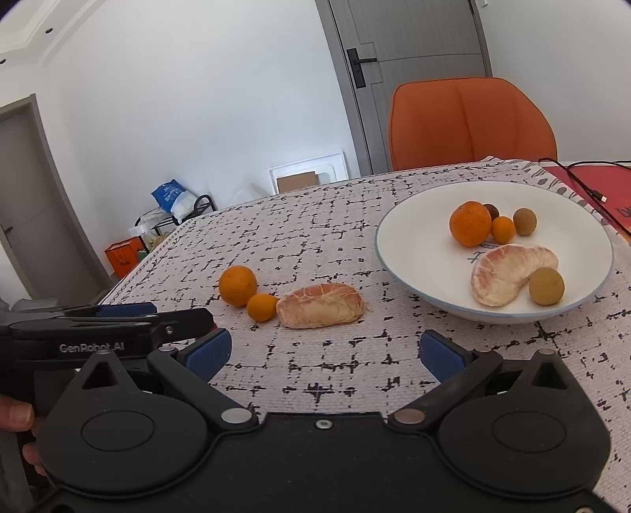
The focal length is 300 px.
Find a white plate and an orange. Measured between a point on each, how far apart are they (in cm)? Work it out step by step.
White plate: at (415, 244), depth ≈ 25.7 cm
Orange: at (237, 282), depth ≈ 25.7 cm
Gap across the image ≈ 16.3 cm
Depth gap = 25.7 − 25.7 = 0.0 cm
Total distance = √(gap across the image² + depth gap²) = √(16.3² + 0.0²) = 16.3 cm
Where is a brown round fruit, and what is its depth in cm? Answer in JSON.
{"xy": [546, 287], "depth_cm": 15.6}
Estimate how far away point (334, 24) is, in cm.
121.5
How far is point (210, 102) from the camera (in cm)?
154.0
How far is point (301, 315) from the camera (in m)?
0.23
